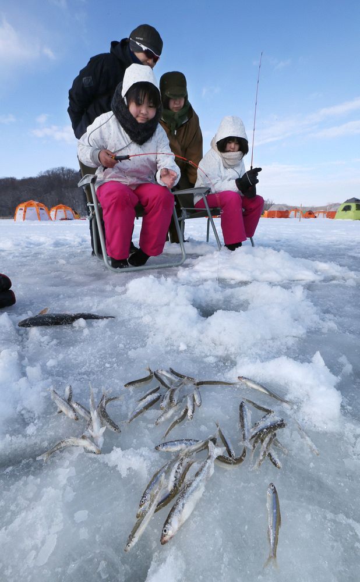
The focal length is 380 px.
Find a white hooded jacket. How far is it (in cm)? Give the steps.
Pixel: (125, 145)
Edge pixels: (126, 70), (132, 188)
Size in the image = sqrt((132 - 126)**2 + (188 - 70)**2) = 118 px
True size ~ 63.4 cm
Distance = focal length * true size / size in the image = 380 * 63.4 / 118 = 204.2 cm
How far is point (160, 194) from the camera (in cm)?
202.8
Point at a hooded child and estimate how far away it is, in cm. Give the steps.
Pixel: (131, 171)
Edge pixels: (130, 67), (135, 266)
Size in the image = sqrt((135 - 130)**2 + (266 - 67)**2) = 199 px
True size ~ 104.6 cm
Distance = focal length * true size / size in the image = 380 * 104.6 / 199 = 199.7 cm
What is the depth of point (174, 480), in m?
0.781
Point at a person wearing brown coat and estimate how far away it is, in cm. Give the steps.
Pixel: (180, 131)
Edge pixels: (176, 71), (178, 241)
Size in the image = sqrt((178 - 176)**2 + (241 - 71)**2) = 170 px
True size ~ 122.1 cm
Distance = focal length * true size / size in the image = 380 * 122.1 / 170 = 272.9 cm
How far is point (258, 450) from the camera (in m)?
0.855
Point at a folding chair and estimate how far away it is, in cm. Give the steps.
Pixel: (102, 238)
Edge pixels: (77, 184), (177, 266)
Size in the image = sqrt((177 - 77)**2 + (266 - 184)**2) = 129 px
True size ~ 69.0 cm
Distance = focal length * true size / size in the image = 380 * 69.0 / 129 = 203.3 cm
